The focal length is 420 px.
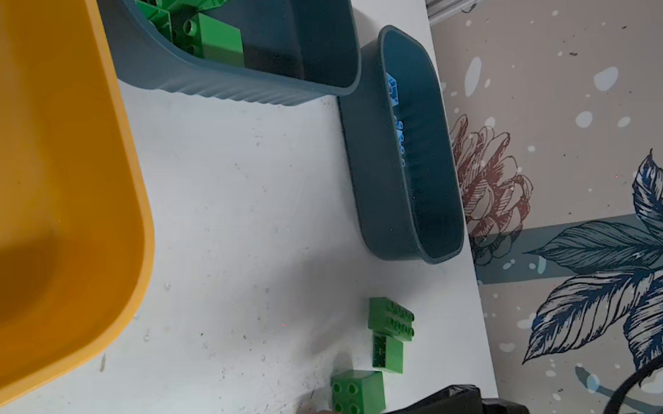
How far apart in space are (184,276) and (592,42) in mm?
732

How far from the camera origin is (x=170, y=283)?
25.8 cm

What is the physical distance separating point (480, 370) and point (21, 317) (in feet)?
2.245

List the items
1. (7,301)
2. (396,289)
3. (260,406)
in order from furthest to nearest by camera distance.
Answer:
1. (396,289)
2. (260,406)
3. (7,301)

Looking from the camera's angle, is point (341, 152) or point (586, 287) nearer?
point (341, 152)

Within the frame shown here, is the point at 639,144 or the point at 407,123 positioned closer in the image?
the point at 407,123

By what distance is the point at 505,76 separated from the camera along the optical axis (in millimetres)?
793

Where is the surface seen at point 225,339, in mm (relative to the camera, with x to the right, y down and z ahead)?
(-76, 88, 286)

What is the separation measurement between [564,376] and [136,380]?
2.483ft

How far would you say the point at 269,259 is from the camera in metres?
0.339

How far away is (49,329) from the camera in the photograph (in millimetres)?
170

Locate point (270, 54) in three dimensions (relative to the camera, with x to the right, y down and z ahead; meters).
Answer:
(-0.058, -0.130, 0.385)

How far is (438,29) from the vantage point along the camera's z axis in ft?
2.811

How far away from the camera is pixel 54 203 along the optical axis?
203 millimetres

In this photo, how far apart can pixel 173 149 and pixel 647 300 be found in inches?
28.96

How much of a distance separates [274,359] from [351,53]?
0.257 meters

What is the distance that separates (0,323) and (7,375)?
55 millimetres

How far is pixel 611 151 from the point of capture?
2.327 ft

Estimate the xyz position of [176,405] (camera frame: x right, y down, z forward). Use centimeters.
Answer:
(-9.7, 11.5, 24.6)

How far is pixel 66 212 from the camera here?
20.4 centimetres

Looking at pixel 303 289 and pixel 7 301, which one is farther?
pixel 303 289

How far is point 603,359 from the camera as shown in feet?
2.383

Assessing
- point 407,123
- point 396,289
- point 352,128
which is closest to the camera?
point 352,128
